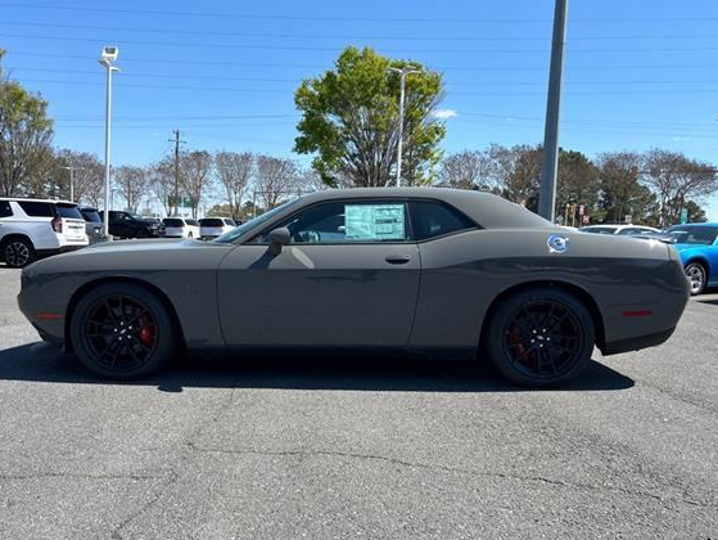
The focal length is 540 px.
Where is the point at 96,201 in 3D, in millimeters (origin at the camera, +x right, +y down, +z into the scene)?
(-30952, -8100, 63969)

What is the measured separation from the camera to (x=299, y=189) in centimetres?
6048

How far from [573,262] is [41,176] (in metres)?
35.9

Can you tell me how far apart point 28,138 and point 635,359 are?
29564mm

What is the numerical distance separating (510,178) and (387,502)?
155ft

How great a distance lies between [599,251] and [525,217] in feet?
1.94

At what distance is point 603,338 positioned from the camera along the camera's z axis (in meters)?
4.01

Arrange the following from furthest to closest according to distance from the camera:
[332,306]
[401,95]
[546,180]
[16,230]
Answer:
[401,95] > [16,230] > [546,180] > [332,306]

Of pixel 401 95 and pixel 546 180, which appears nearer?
pixel 546 180

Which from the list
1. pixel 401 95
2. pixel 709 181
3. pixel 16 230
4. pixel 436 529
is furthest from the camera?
pixel 709 181

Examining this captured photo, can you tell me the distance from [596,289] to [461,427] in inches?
59.8

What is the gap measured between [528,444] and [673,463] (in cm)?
72

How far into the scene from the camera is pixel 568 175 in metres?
53.8

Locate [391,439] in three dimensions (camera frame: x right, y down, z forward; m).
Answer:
(0.18, 0.96, 3.06)

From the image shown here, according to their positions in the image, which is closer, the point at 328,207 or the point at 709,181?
the point at 328,207

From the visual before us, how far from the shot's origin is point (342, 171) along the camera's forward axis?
29.5m

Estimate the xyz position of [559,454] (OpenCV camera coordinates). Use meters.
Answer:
(1.08, 0.99, 2.89)

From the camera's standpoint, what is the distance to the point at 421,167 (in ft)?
97.6

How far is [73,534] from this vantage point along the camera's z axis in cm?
218

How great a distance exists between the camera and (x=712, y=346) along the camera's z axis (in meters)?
5.57

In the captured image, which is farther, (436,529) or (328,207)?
(328,207)

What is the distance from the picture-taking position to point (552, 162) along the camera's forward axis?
411 inches

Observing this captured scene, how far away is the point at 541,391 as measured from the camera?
13.0 feet
